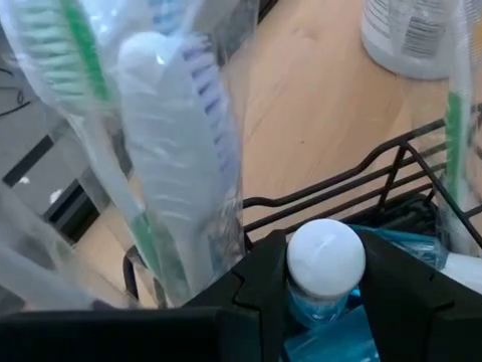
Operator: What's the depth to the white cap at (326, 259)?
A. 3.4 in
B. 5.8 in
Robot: A
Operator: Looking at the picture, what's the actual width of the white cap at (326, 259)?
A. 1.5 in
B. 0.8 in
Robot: B
